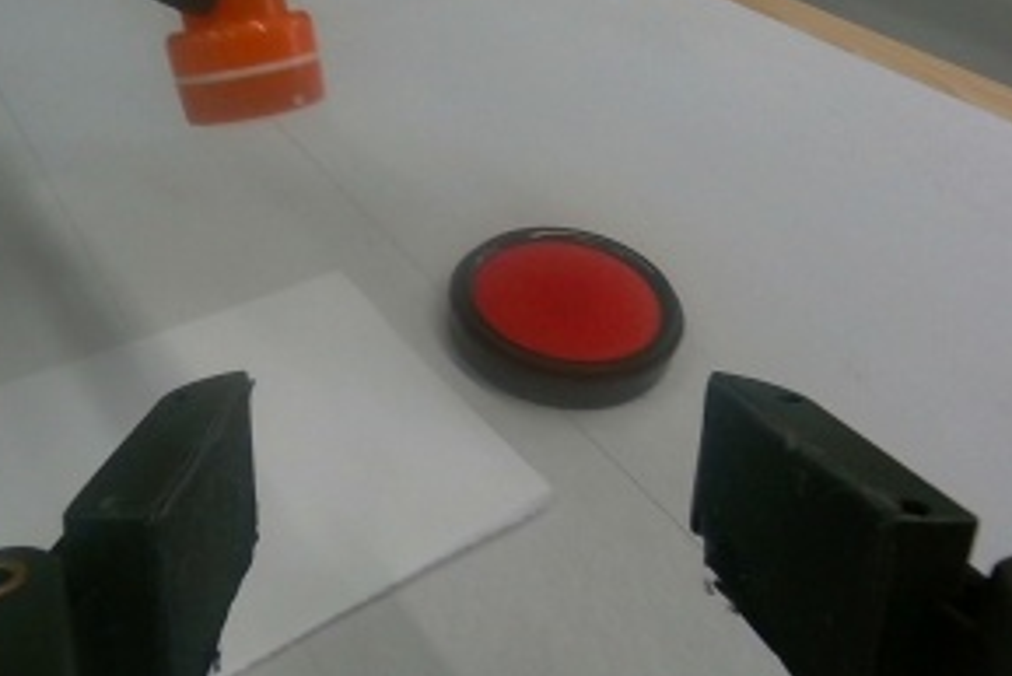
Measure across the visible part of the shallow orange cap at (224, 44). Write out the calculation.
Physical size ≈ 2.4 cm
Edges: (169, 56), (310, 28)
Size in pixels = √((310 - 169)² + (56 - 28)²) = 144 px
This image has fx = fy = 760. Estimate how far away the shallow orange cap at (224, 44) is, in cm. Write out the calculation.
Depth = focal length × physical size / size in pixels = 760 × 2.4 / 144 = 12.7 cm
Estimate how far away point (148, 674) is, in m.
0.071
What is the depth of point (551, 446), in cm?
20.1
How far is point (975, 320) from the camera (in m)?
0.246
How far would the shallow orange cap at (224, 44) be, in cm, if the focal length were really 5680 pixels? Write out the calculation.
Depth = focal length × physical size / size in pixels = 5680 × 2.4 / 144 = 94.7 cm
